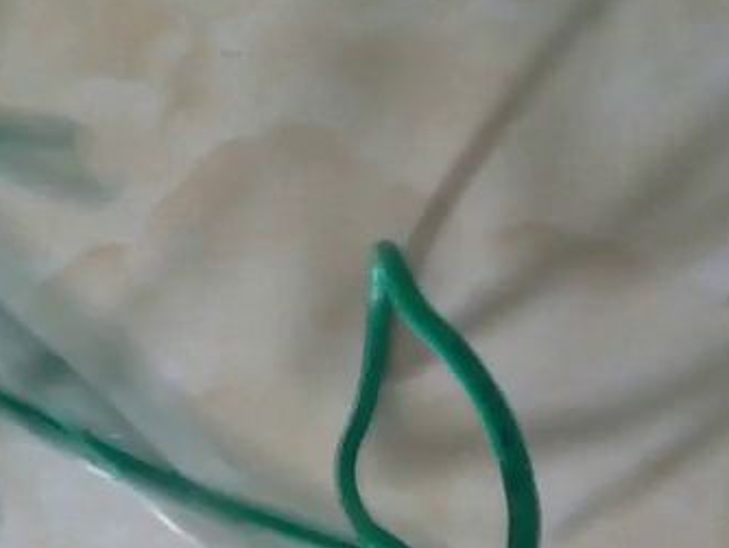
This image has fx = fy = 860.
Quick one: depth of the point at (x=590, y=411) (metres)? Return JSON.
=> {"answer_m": 0.098}
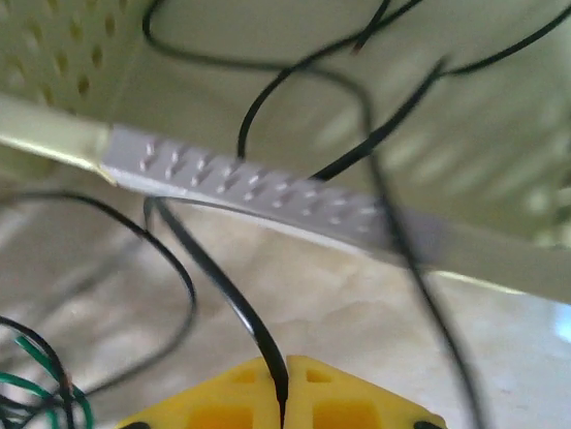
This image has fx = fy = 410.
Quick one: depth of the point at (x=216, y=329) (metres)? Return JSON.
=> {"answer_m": 0.164}
